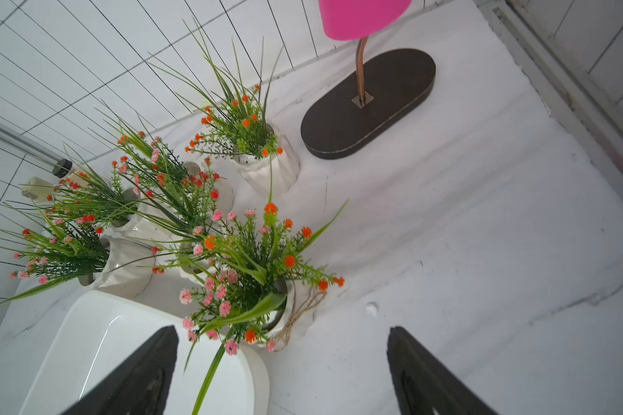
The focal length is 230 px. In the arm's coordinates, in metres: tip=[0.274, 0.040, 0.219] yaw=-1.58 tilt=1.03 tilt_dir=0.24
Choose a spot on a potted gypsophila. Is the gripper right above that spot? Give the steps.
Potted gypsophila: pixel (240, 136)
Going straight down, the gripper lands at: (352, 346)
Gap right in the picture ≈ -0.084 m
Gap up in the picture ≈ 0.201 m
Picture right, in the arm's axes = (cos(yaw), sin(yaw)) = (cos(-1.58), sin(-1.58)) = (-0.009, -1.000)
Picture up, in the arm's axes = (-sin(yaw), cos(yaw)) = (1.000, -0.009)
Move = gap right · picture right + gap up · picture up = -0.084 · (-0.009, -1.000) + 0.201 · (1.000, -0.009) = (0.202, 0.082) m
Target = tip + move = (0.274, 0.040) + (0.202, 0.082) = (0.476, 0.122) m
Distance to move = √(0.202² + 0.082²) = 0.218 m
Lined up (within 0.02 m)? 0.218 ≥ 0.02, so no
